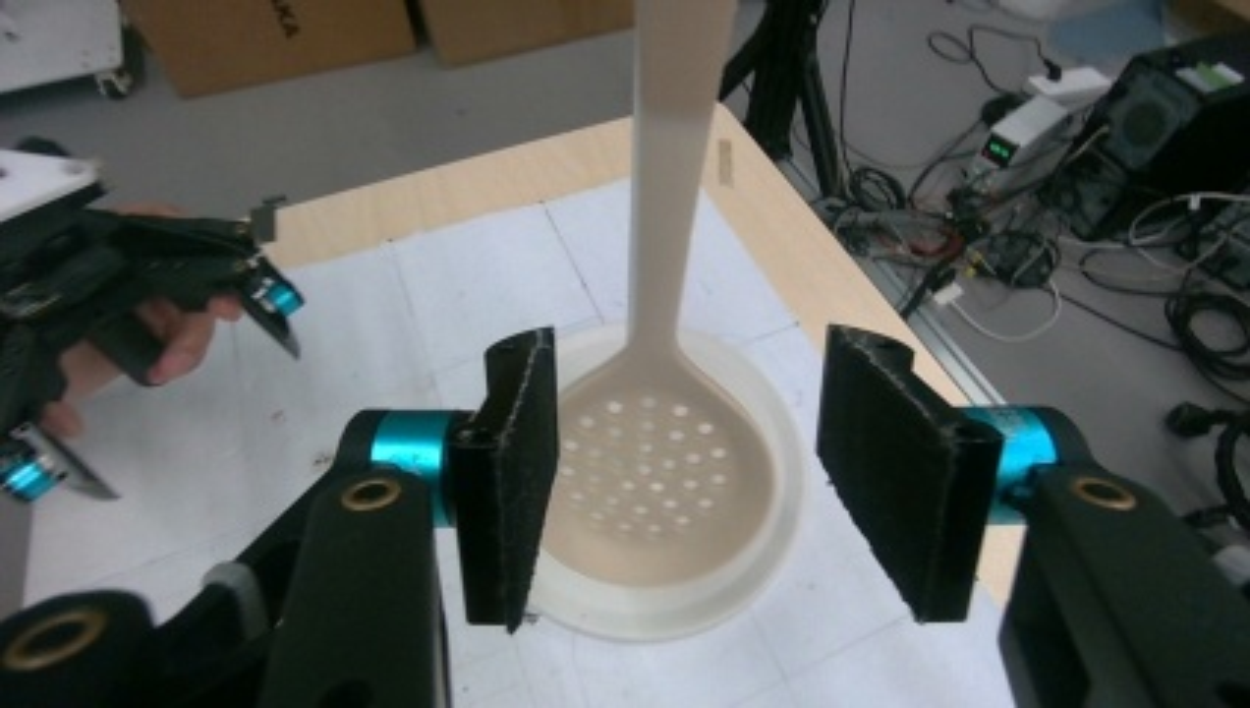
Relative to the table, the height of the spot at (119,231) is 15.6 centimetres.
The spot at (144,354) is 9.0 centimetres above the table.
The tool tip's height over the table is 27.8 centimetres.
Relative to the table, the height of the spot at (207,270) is 14.0 centimetres.
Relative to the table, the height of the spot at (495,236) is 0.0 centimetres.
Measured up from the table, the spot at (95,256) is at 15.6 centimetres.
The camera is 37.4 centimetres above the table.
